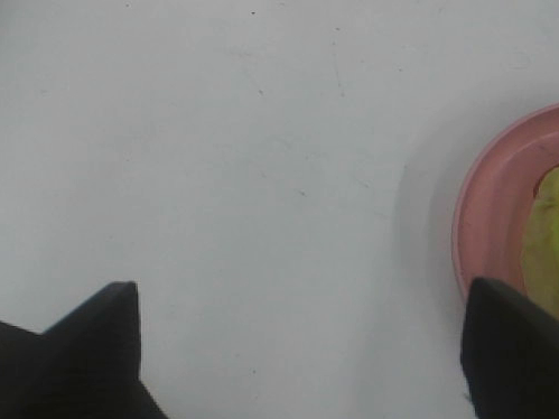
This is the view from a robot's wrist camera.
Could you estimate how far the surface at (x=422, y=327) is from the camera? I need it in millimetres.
361 mm, roughly.

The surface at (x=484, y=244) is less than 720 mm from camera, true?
Yes.

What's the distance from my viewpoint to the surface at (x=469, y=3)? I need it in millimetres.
About 412 mm from the camera.

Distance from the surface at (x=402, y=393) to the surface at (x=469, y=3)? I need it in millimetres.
Around 284 mm.

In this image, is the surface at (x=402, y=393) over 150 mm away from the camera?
Yes.

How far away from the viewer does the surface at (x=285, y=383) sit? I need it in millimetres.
The camera is 357 mm from the surface at (x=285, y=383).

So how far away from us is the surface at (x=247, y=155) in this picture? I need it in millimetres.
391 mm from the camera.

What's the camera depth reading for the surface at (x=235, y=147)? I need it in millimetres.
Roughly 393 mm from the viewpoint.

